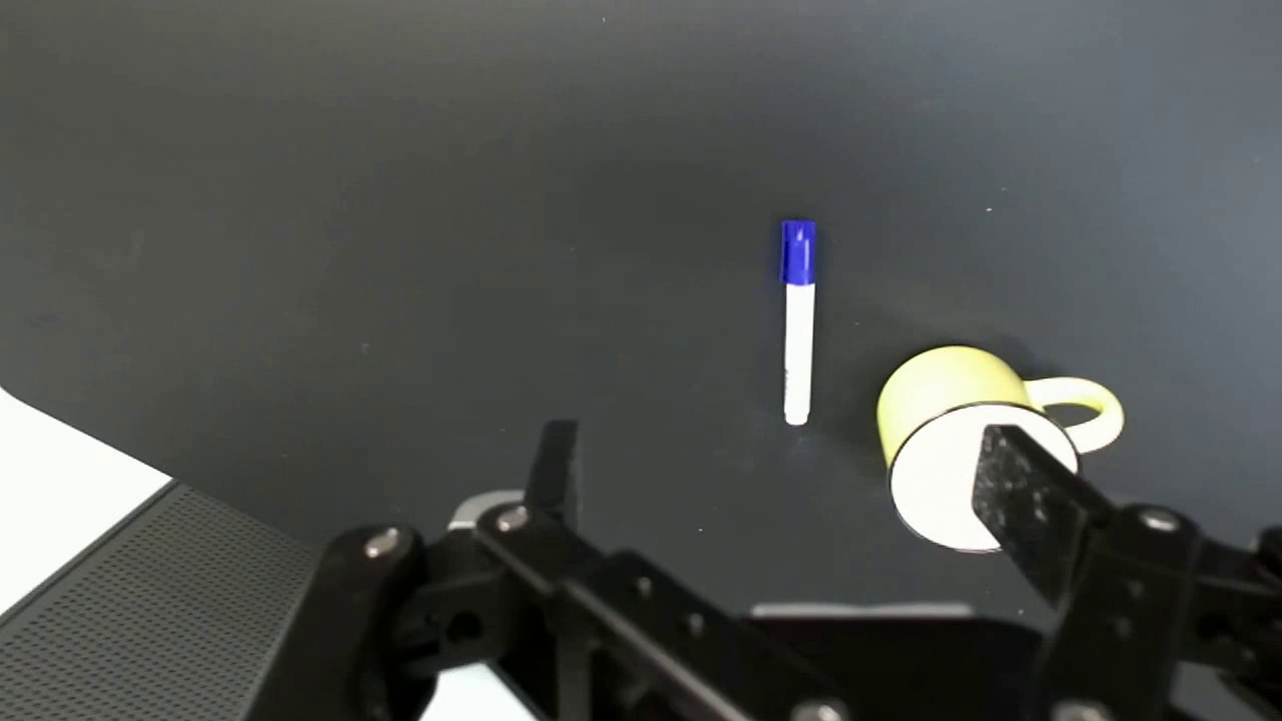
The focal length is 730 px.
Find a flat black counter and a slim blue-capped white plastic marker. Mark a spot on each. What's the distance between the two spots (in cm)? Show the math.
Flat black counter: at (451, 251), depth ≈ 47.1 cm
Slim blue-capped white plastic marker: at (798, 326), depth ≈ 44.5 cm
Gap in the image plane ≈ 22.3 cm
Depth gap = 47.1 − 44.5 = 2.6 cm
Total distance = √(gap in the image plane² + depth gap²) = √(22.3² + 2.6²) = 22.5 cm
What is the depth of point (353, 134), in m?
0.448
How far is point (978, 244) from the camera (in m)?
0.421
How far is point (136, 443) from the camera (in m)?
0.580
